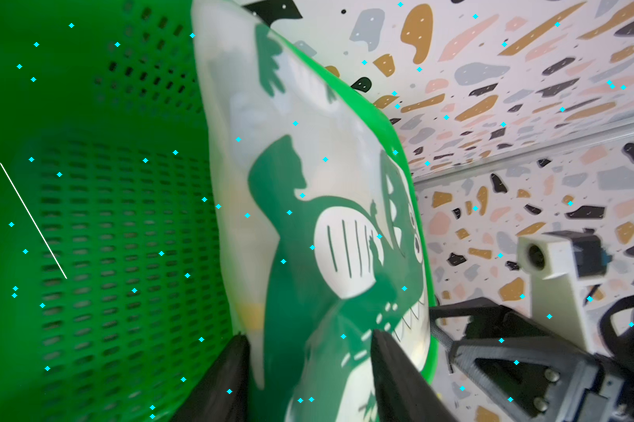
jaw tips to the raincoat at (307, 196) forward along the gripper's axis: 1.5 cm
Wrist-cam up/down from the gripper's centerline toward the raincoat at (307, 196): up
